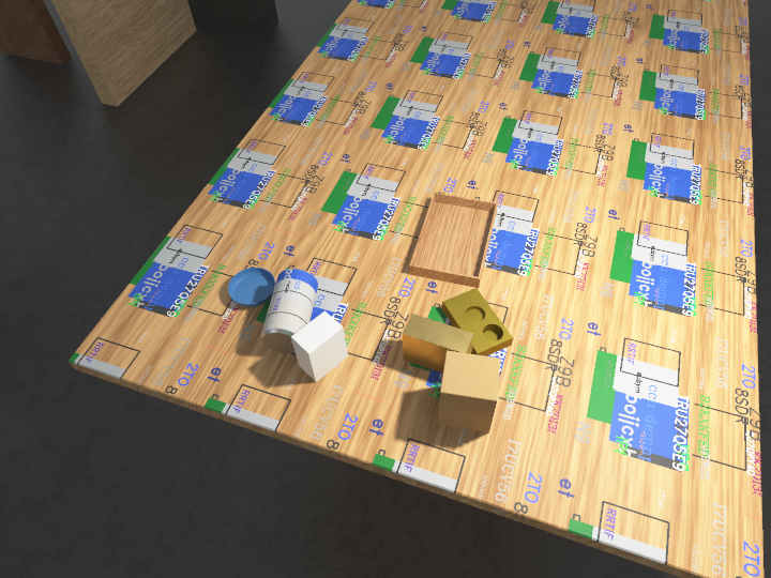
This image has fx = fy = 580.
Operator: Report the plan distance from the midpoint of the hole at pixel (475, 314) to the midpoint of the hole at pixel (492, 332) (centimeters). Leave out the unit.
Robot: 4
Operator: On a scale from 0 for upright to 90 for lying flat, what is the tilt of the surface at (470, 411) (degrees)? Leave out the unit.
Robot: 0
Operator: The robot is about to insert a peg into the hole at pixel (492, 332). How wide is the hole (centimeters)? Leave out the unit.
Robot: 3
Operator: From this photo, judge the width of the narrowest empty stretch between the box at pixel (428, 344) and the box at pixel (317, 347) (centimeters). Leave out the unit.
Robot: 8
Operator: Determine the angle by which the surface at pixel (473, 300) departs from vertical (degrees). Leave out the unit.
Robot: 89
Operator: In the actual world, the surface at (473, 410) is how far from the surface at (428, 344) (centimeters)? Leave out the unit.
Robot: 11
